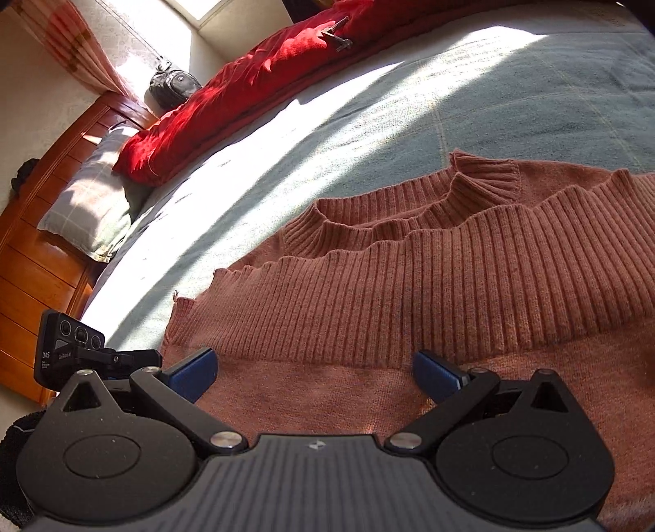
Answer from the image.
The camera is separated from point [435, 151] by 238 mm.
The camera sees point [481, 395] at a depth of 69 mm.
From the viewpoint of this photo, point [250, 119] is 691 mm away.
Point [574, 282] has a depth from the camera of 102 mm.
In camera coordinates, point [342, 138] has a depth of 352 mm.
